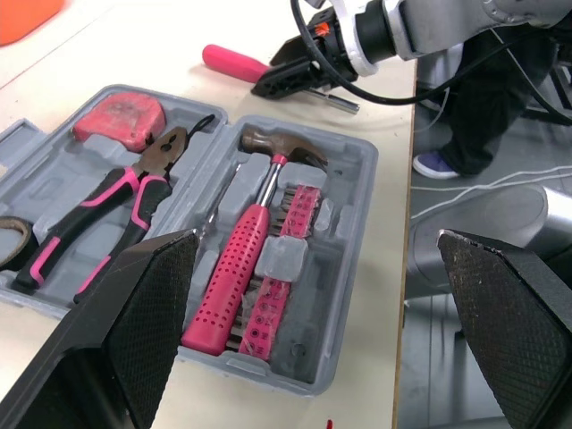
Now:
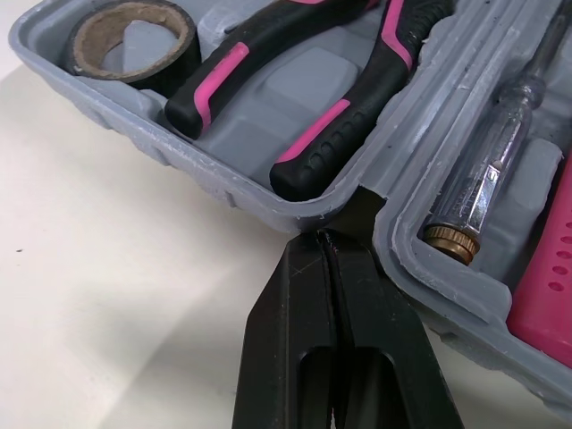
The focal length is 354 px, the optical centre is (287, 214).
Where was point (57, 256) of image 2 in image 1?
out of view
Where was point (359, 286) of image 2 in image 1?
on the gripper
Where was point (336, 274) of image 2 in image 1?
on the gripper
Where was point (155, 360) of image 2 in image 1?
out of view
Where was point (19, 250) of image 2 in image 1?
out of view
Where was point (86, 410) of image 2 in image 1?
out of view
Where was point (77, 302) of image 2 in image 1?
out of view
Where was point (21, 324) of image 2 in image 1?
out of view
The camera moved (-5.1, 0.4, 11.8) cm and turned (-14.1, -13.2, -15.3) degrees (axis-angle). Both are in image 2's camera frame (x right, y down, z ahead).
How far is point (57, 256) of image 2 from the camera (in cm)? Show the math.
Same point in image 1: out of view, so can't triangulate
Estimated depth ≈ 9.9 cm
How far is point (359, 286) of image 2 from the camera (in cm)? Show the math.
Same point in image 1: it moves with the camera, so can't triangulate
Estimated depth ≈ 6.8 cm
